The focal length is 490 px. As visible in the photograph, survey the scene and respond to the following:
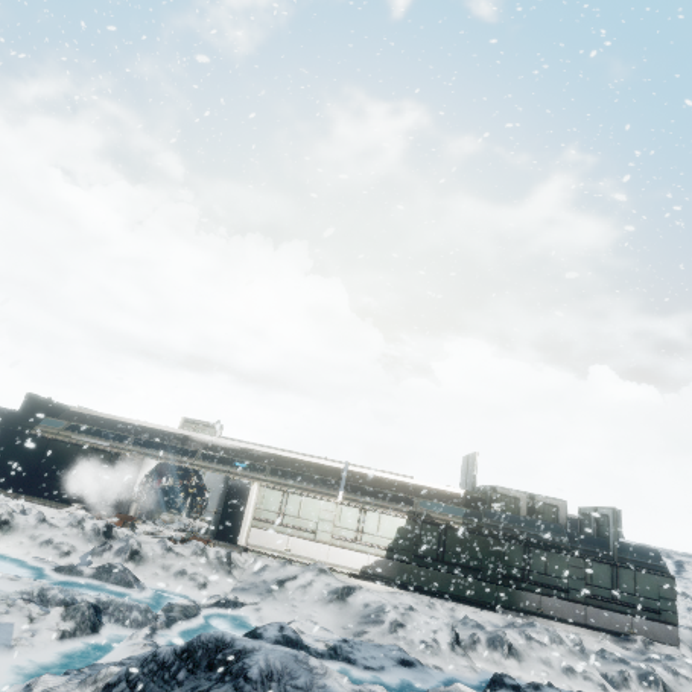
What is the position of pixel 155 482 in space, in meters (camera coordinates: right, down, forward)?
(-12.84, 9.21, 32.80)

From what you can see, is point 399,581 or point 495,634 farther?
point 399,581

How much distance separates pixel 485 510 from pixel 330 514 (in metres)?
7.00

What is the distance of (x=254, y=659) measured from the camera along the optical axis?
7.92 metres

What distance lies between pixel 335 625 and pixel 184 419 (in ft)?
55.4

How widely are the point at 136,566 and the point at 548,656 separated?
14.3 metres

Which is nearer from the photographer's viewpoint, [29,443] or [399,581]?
[399,581]

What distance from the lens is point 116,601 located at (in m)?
12.7

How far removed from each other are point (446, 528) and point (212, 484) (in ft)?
35.1

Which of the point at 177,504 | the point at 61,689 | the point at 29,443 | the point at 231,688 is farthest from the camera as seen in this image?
the point at 177,504

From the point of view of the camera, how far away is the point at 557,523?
2304 centimetres

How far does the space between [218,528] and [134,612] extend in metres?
10.2

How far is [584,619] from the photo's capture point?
21.7 meters

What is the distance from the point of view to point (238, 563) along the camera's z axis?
20270 millimetres

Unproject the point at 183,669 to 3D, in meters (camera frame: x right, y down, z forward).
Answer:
(-2.58, 5.07, 7.96)

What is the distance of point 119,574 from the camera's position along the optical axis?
16.0 m

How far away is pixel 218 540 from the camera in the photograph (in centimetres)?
2235

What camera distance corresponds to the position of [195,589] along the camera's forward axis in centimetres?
1712

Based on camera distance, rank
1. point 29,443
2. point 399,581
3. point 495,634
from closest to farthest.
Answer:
point 495,634, point 399,581, point 29,443

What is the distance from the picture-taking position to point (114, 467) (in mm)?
23525

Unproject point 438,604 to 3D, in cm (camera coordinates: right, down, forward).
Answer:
(362, 1040, 2088)

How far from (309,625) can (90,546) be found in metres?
8.72

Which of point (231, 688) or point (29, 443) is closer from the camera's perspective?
point (231, 688)
